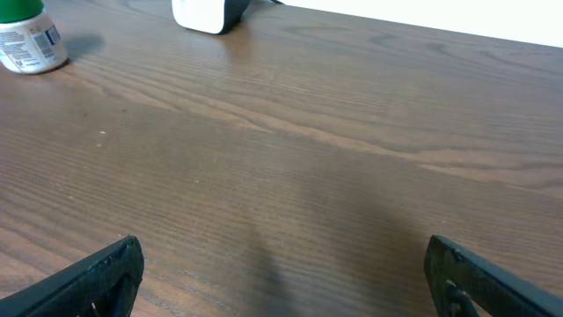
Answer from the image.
- range to the small jar: 33.1 cm.
- sideways move to the small jar: Left: 29.1 cm.
- the small jar vert. offset from the tool axis, wrist cam: Up: 5.0 cm.
